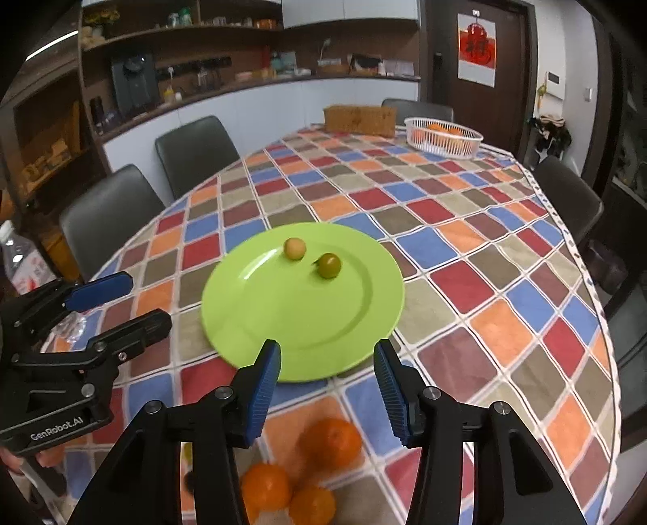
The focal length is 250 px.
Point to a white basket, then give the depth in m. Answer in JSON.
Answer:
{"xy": [442, 136], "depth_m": 0.575}

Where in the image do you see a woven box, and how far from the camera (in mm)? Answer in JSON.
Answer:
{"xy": [360, 120], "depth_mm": 738}

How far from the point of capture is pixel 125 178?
59.9 cm

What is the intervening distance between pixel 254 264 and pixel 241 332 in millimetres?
100

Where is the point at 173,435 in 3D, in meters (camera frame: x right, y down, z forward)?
(-0.049, 0.050, 0.056)

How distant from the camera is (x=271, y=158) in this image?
0.626m

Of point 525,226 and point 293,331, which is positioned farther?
point 525,226

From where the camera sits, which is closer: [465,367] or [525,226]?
[465,367]

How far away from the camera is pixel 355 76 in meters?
1.372

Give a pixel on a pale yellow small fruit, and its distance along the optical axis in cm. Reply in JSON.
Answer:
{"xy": [294, 248], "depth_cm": 30.1}

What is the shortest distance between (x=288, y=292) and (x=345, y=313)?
69 mm

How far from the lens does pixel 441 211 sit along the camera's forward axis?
0.389 m

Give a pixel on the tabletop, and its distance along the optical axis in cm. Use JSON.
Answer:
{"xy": [465, 282], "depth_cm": 27.4}

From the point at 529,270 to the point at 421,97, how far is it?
1.814 meters

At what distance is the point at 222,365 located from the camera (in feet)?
0.717

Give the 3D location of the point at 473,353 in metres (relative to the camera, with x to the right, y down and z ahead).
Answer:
(0.145, 0.075, 0.209)

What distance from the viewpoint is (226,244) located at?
0.356m

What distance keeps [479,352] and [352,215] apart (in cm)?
27.1

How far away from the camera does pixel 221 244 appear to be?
355mm

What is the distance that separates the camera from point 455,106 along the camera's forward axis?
1554mm

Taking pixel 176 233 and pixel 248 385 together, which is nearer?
pixel 248 385
